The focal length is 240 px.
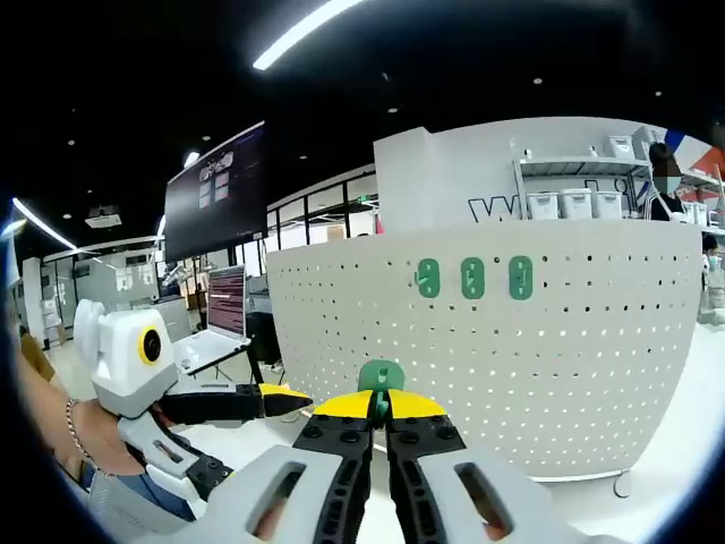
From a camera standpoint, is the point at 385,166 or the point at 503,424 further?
the point at 385,166

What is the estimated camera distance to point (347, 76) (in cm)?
169.9

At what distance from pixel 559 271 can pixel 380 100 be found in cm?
275.1

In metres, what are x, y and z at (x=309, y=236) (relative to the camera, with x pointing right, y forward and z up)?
(-1.310, 4.565, 0.838)

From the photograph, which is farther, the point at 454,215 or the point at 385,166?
the point at 385,166

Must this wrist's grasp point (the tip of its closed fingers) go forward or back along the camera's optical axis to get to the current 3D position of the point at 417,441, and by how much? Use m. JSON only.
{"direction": "back", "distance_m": 0.065}

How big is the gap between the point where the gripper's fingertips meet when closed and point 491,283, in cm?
15.8

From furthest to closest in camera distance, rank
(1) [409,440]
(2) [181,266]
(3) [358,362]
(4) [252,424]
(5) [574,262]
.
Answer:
(2) [181,266]
(4) [252,424]
(3) [358,362]
(5) [574,262]
(1) [409,440]

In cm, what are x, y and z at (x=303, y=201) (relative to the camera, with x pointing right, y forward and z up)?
(-148.1, 452.3, 157.0)

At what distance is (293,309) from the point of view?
425 millimetres

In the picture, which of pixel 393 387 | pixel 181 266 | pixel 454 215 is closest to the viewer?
pixel 393 387

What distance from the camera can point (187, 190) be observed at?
2.078 ft

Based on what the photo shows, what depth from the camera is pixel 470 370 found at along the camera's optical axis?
10.06 inches

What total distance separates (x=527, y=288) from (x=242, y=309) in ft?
2.43

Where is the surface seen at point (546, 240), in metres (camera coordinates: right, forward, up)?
(0.167, 0.191, 0.037)

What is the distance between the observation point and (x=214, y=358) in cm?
55.8

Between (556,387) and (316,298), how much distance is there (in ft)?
1.21

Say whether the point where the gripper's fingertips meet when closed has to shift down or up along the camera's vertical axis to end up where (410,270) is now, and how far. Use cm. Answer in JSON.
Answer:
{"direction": "up", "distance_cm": 6.5}

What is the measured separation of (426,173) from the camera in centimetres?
254.9

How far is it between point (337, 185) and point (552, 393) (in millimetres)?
4336

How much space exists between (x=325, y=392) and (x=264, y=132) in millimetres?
685

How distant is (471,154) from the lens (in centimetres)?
234.7

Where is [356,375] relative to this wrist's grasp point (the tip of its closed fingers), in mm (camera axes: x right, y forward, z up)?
(-43, 232, -99)

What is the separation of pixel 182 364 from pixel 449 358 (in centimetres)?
71.0

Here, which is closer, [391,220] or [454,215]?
[454,215]

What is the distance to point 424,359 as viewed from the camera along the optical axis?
28.8cm

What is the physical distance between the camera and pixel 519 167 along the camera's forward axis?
5.378 ft
